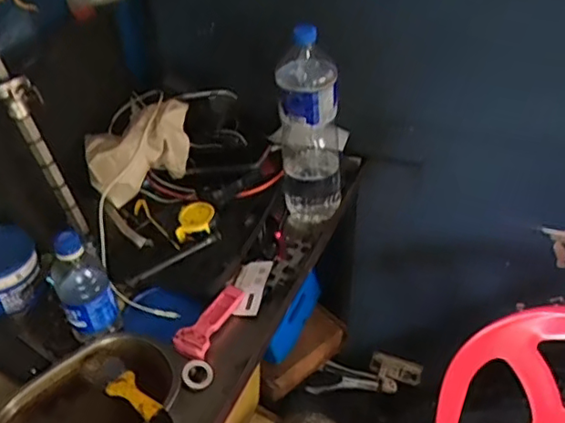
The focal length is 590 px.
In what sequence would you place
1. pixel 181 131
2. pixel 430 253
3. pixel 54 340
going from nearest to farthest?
pixel 54 340 → pixel 181 131 → pixel 430 253

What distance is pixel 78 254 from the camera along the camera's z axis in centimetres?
70.0

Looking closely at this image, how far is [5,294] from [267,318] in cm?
34.7

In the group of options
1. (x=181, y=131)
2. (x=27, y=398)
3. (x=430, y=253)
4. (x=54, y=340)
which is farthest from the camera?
(x=430, y=253)

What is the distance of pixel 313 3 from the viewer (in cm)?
74.3

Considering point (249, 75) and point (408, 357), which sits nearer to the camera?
point (249, 75)

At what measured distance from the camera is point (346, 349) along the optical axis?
1.380m

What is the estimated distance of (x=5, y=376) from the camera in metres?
0.748

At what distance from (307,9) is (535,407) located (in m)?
0.681

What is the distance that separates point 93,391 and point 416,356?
0.834m

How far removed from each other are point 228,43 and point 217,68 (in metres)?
0.086

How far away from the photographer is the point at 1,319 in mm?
795

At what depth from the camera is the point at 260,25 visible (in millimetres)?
918

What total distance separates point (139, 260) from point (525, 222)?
64.8 cm

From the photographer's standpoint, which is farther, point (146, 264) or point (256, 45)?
point (256, 45)

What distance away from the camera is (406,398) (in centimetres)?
135.7

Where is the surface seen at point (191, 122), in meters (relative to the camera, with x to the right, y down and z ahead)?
(-0.166, -0.163, 1.081)

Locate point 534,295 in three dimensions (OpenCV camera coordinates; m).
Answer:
(0.473, 0.158, 1.109)

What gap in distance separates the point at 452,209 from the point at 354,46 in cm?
40.8

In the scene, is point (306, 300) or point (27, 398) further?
point (306, 300)

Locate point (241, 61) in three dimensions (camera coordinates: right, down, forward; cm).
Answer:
(-7.1, -26.3, 103.6)

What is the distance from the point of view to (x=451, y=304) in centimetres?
122.5

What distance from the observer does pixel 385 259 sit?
1183 mm
